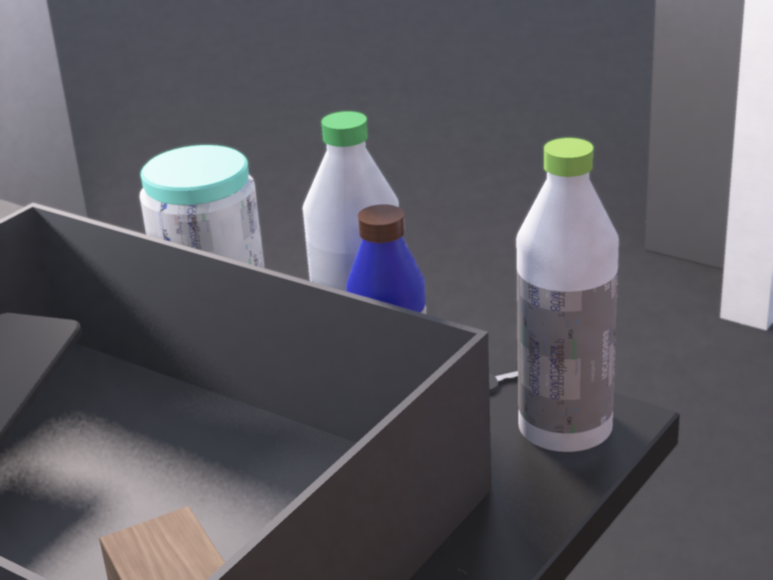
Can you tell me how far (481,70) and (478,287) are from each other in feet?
4.329

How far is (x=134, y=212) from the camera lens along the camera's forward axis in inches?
124.69

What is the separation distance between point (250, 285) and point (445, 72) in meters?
3.091

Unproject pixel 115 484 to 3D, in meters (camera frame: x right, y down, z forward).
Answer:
(-0.181, 0.130, 0.874)

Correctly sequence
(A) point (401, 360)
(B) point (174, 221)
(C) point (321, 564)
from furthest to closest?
(B) point (174, 221)
(A) point (401, 360)
(C) point (321, 564)

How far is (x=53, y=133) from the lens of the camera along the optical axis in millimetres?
2820

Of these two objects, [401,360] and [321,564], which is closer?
[321,564]

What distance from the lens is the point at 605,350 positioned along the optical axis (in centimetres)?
85.3

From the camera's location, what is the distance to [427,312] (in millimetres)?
2669

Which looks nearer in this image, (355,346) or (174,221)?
(355,346)

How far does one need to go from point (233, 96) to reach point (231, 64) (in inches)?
11.12

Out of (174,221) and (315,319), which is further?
(174,221)

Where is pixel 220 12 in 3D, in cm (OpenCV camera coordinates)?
(-58.2, -96.9, 455.4)

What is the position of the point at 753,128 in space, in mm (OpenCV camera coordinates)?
(665, -293, 2358)

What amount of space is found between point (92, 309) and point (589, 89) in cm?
287.9

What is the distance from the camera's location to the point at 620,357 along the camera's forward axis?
8.133ft

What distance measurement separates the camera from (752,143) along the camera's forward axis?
2.372 metres

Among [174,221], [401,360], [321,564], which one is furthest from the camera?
[174,221]

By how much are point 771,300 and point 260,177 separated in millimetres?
1363

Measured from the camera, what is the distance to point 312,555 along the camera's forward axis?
2.229 feet

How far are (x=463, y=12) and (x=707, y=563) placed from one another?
278.3cm

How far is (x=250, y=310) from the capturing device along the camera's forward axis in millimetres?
901

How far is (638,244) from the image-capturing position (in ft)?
9.429
